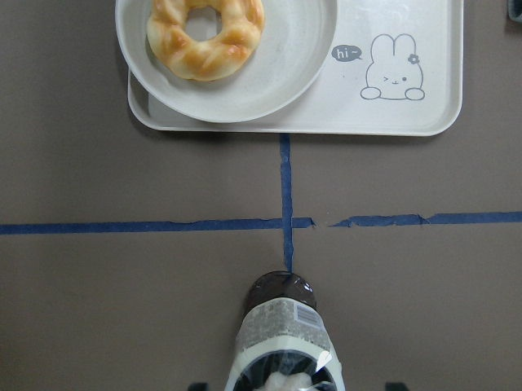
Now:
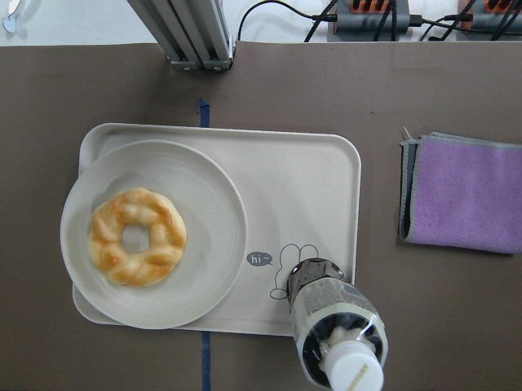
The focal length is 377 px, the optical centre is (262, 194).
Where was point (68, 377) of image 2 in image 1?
[123, 203]
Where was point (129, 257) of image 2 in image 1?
[197, 42]
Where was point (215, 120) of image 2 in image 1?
out of view
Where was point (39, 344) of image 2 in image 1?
[88, 166]
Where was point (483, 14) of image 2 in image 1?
out of view
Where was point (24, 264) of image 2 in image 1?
[70, 73]
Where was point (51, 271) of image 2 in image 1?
[102, 80]
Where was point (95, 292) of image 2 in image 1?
[156, 88]
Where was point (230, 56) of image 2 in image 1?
out of view
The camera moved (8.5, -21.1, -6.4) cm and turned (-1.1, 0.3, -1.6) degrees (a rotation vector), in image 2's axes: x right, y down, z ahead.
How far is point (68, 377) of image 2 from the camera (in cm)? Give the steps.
Match in image 1: (123, 203)
Lens distortion: small
Without the rotation = (123, 203) rotated by (1.1, -0.3, 1.6) degrees = (121, 192)
Shift in y = 192 - 377 = -185 px
Pixels from centre = 192 - 194 = -2 px
Depth = (focal length · move down - pixels from centre · move ahead) / shift = (377 · (-21.1) - (-2) · (-6.4)) / (-185) = (-7954.7 - 12.8) / (-185) = -7967.5 / (-185) = 43.1 cm
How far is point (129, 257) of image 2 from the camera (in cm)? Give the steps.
Match in image 1: (197, 42)
Lens distortion: small
Without the rotation = (197, 42) rotated by (1.1, -0.3, 1.6) degrees = (199, 32)
Shift in y = 32 - 257 = -225 px
Pixels from centre = 32 - 194 = -162 px
Depth = (focal length · move down - pixels from centre · move ahead) / shift = (377 · (-21.1) - (-162) · (-6.4)) / (-225) = (-7954.7 - 1036.8) / (-225) = -8991.5 / (-225) = 40.0 cm
